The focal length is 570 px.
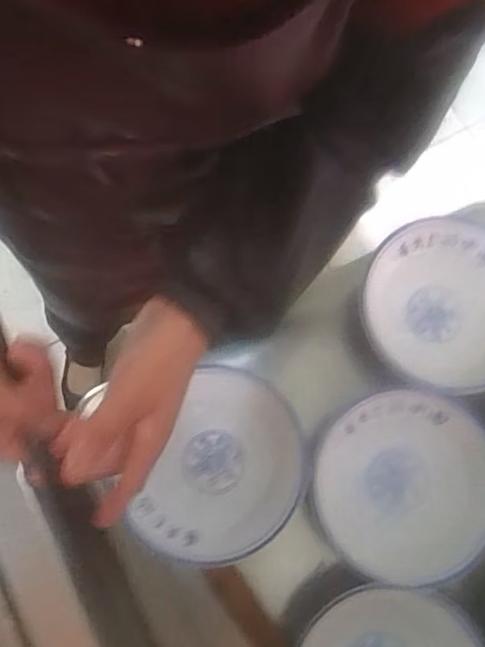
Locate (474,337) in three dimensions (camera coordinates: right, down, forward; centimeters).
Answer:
(28.3, 1.8, 68.0)

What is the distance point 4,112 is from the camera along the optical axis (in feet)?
0.97

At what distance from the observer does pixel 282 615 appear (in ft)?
2.28

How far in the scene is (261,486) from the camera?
0.66 m

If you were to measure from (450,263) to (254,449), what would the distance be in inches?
12.91

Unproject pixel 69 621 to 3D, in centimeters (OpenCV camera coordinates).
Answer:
(-14.9, 26.2, 51.1)

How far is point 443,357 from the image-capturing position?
2.282ft

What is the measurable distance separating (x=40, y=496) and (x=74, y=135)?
33.6cm

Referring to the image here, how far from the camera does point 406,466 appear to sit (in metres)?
0.67

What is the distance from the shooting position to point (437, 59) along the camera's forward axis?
0.31 m

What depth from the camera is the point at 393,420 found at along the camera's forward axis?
687mm

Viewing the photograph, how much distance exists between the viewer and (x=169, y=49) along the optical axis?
9.81 inches

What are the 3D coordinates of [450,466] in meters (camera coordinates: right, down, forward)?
(0.247, 0.168, 0.660)

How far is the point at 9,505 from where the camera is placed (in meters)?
0.52
